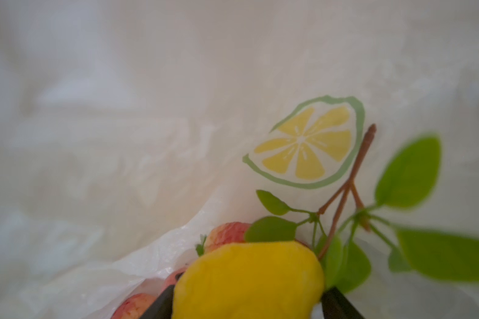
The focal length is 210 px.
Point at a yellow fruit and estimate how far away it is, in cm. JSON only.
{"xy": [246, 302], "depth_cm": 7.0}
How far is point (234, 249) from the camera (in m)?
0.082
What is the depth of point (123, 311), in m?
0.150
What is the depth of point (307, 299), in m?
0.076
